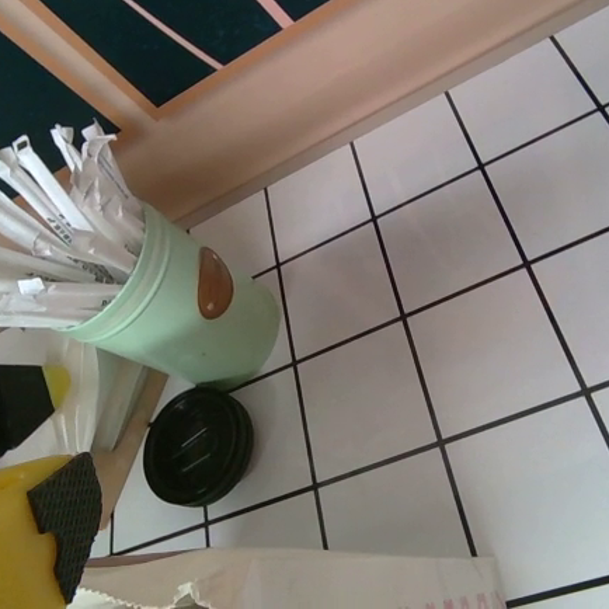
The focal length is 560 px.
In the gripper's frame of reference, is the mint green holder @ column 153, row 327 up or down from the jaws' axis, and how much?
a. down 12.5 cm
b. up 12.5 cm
a
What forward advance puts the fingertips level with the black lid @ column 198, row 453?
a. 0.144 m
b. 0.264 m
b
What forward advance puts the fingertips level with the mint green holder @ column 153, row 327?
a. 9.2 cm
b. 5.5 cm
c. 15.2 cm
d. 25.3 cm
d
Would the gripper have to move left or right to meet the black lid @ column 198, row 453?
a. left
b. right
a
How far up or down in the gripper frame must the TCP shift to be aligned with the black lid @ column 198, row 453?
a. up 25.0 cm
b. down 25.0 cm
b
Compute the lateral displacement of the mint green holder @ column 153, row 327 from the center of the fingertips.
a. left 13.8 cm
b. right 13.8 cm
a
